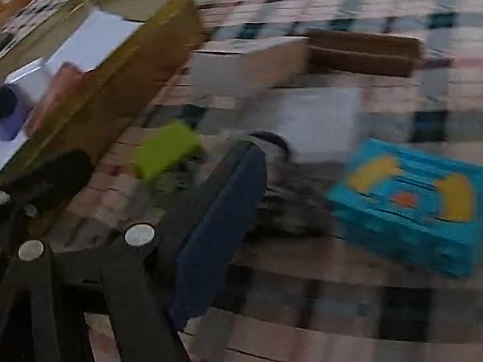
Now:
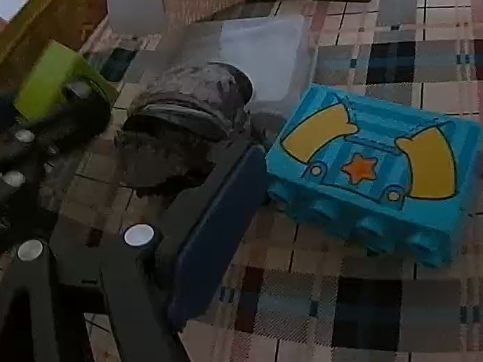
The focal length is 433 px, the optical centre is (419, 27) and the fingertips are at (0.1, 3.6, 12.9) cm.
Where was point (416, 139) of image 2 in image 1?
[448, 180]
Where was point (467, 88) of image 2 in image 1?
out of view
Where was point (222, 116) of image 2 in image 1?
[292, 165]
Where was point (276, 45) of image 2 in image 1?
[335, 110]
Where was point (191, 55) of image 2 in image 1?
[260, 115]
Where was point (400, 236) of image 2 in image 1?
[433, 248]
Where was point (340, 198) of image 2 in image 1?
[390, 220]
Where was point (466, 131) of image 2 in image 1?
out of view
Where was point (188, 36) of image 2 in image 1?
[256, 100]
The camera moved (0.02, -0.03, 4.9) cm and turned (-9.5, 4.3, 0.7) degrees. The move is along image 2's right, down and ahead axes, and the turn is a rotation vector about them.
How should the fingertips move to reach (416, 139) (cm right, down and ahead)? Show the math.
Same point in image 1: (448, 180)
Lens distortion: too large to triangulate
Depth by eye ~ 12.8 cm
Right of the camera = (x - centre x) * depth / focal length = (416 - 419) * 12.8 / 433 = -0.1 cm
Down from the camera = (y - centre y) * depth / focal length = (139 - 27) * 12.8 / 433 = 3.3 cm
Offset = (right, down, depth) - fingertips = (-0.1, 3.3, 12.8) - (0.1, 3.6, 12.9) = (-0.2, -0.3, -0.1) cm
Between the fingers? yes
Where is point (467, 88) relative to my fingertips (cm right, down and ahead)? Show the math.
Same point in image 1: out of view, so can't triangulate
Depth by eye ~ 18.1 cm
Right of the camera = (x - centre x) * depth / focal length = (467 - 419) * 18.1 / 433 = 2.0 cm
Down from the camera = (y - centre y) * depth / focal length = (88 - 27) * 18.1 / 433 = 2.5 cm
Offset = (right, down, depth) - fingertips = (2.0, 2.5, 18.1) - (0.1, 3.6, 12.9) = (1.9, -1.1, 5.2) cm
Between the fingers? no
